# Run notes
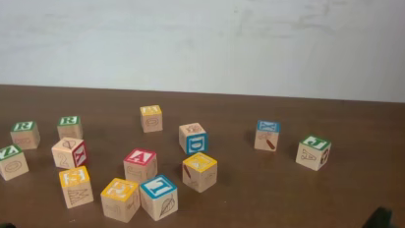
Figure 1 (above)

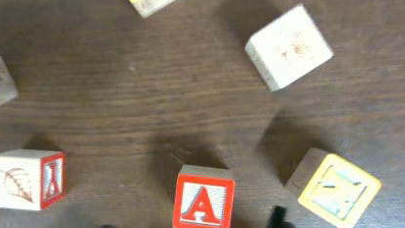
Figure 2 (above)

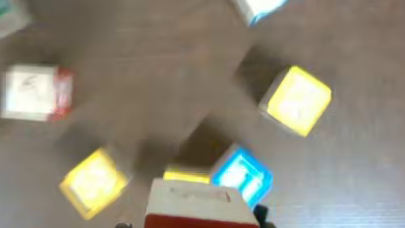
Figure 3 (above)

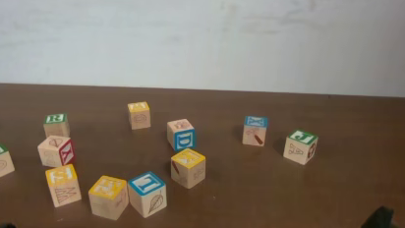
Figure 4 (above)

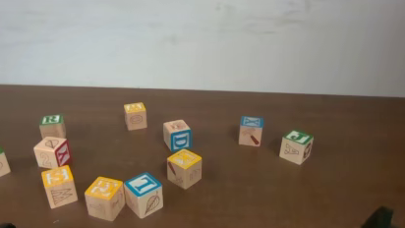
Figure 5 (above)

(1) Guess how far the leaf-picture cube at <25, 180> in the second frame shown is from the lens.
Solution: 6.8 in
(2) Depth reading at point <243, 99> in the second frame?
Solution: 8.0 in
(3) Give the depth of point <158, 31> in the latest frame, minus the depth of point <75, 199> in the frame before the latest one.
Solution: 9.8 in
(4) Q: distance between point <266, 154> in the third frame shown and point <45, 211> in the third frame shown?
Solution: 6.8 in
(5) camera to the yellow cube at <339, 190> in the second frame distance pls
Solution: 6.7 in
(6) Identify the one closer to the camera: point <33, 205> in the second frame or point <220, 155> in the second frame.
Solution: point <33, 205> in the second frame
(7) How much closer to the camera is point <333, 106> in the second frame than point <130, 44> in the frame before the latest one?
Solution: 16.0 in
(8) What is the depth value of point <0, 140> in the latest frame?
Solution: 18.0 in
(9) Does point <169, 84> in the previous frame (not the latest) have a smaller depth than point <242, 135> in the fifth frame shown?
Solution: no
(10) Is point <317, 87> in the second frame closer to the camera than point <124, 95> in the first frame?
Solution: yes
